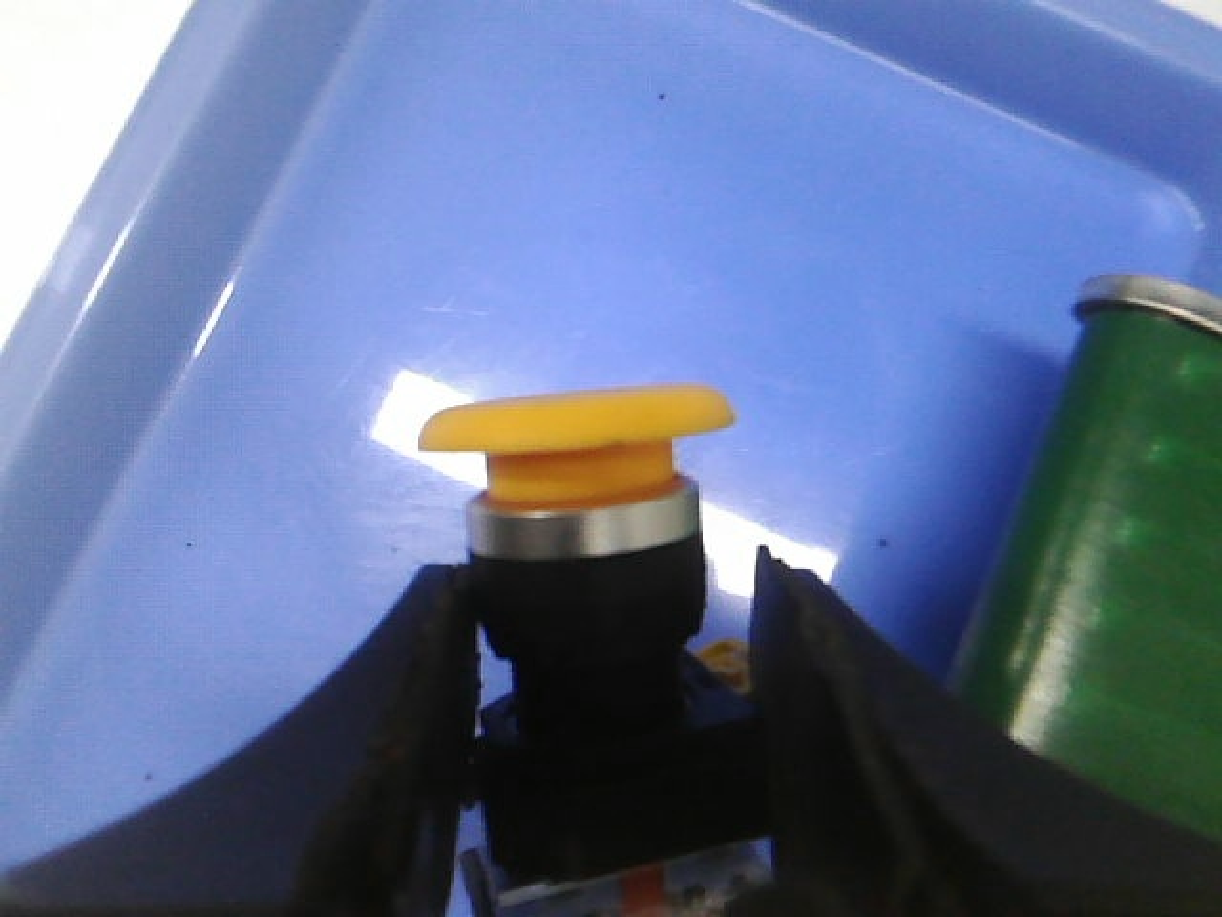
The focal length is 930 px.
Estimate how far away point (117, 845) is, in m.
0.064
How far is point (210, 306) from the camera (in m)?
0.234
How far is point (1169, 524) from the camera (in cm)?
16.4
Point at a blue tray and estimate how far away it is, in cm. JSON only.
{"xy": [371, 214], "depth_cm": 24.1}
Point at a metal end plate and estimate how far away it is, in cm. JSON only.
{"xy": [652, 524], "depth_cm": 11.1}
